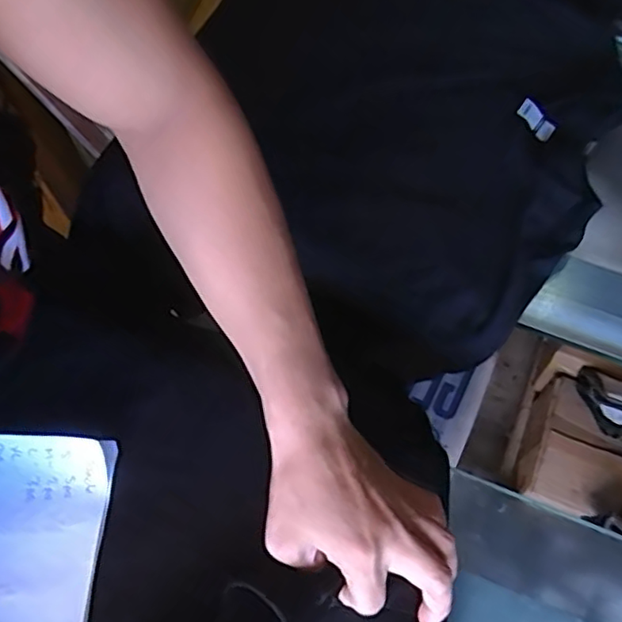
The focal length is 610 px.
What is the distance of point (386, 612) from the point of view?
405 mm

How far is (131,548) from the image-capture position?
1.431ft

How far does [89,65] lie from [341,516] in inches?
11.01

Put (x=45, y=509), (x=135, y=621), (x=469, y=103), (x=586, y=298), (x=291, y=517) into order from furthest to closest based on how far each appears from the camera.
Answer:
(x=469, y=103)
(x=586, y=298)
(x=45, y=509)
(x=135, y=621)
(x=291, y=517)

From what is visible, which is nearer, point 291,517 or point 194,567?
point 291,517

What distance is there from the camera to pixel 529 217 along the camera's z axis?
0.53 metres

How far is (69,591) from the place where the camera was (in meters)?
0.42

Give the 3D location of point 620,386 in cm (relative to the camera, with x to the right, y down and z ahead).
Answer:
(54.9, 13.3, 104.1)

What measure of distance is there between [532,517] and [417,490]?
0.11 metres

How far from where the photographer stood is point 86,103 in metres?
0.35

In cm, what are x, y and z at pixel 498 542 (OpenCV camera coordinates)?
(14.2, 17.5, 44.8)

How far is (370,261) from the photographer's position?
1.881 ft

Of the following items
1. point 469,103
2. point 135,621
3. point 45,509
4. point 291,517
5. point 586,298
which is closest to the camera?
point 291,517

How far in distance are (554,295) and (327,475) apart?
0.32m

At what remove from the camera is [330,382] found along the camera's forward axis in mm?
394

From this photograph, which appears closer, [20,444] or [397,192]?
[20,444]

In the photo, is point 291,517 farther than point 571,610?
No

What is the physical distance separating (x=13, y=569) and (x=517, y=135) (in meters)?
0.56

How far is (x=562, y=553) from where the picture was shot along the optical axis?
0.44 metres

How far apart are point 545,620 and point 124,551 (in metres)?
0.30

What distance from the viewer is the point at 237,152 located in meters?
0.39

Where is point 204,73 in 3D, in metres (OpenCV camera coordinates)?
(-0.063, -0.141, 0.378)

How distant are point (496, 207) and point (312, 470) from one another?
0.31 m
